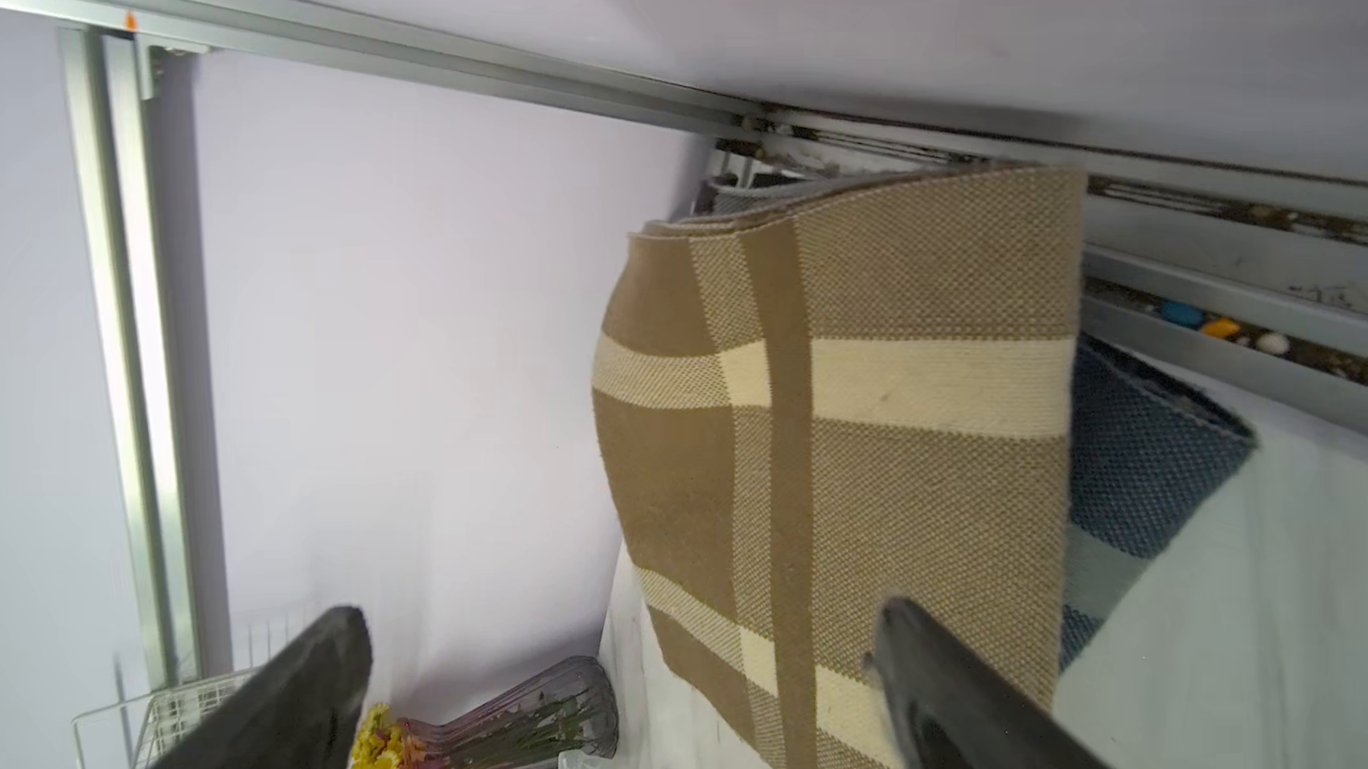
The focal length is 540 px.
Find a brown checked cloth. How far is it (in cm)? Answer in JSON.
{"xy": [836, 349], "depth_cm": 22.6}
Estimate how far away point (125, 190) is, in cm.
30.2
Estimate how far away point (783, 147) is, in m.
0.440
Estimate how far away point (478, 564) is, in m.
0.546
